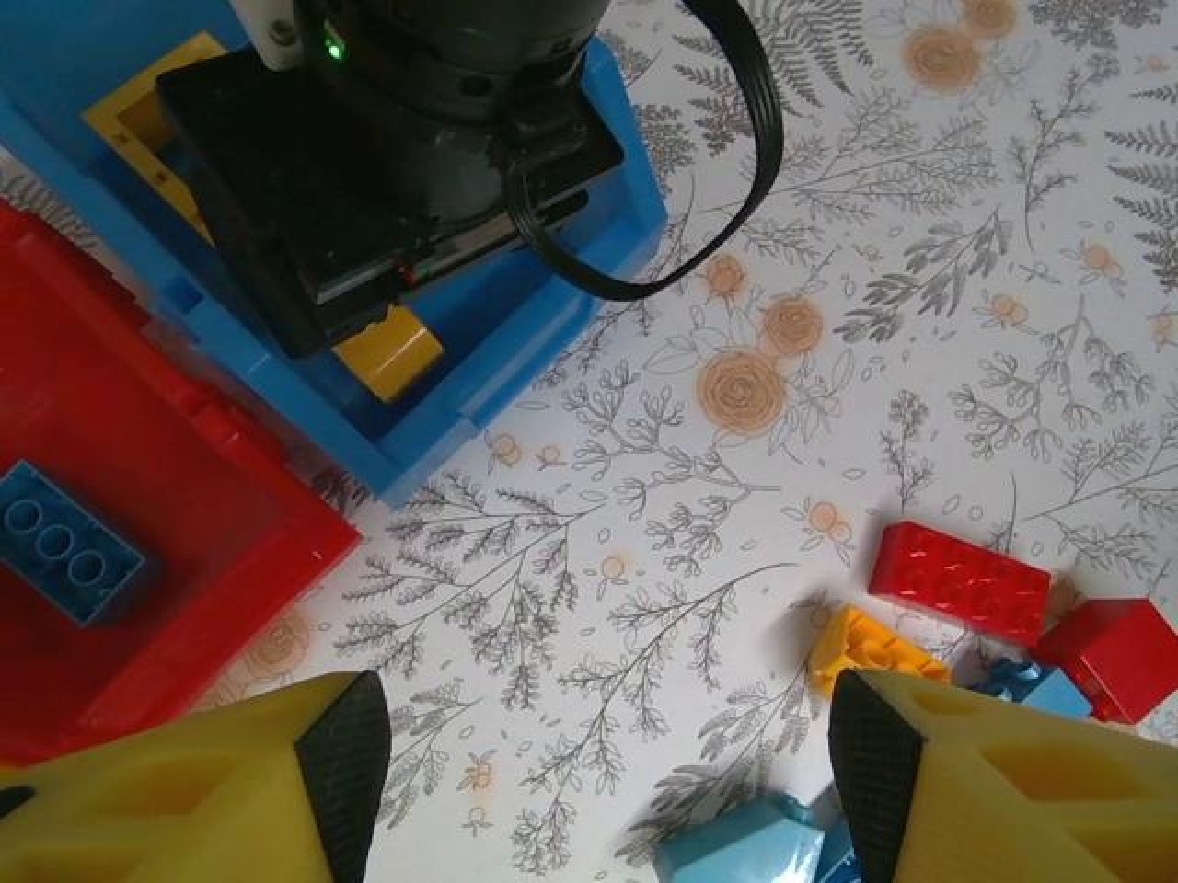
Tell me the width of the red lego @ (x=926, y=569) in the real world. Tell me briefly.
Somewhere near 3 cm.
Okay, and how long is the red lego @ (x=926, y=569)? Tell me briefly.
Probably 7 cm.
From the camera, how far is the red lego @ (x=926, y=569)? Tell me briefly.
It's about 29 cm away.
